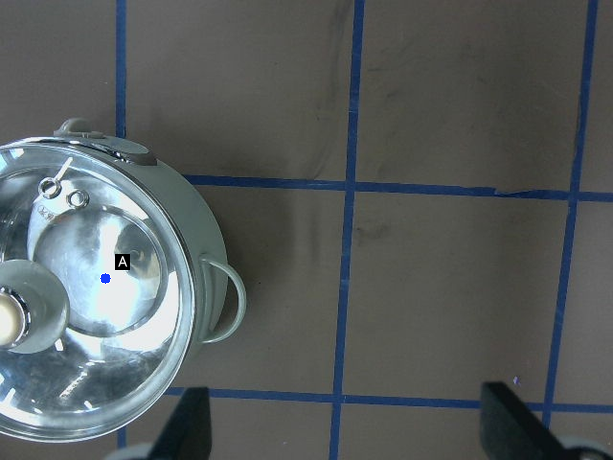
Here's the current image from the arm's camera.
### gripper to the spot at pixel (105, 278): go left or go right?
left

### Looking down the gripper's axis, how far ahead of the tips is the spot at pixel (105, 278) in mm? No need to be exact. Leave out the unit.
264

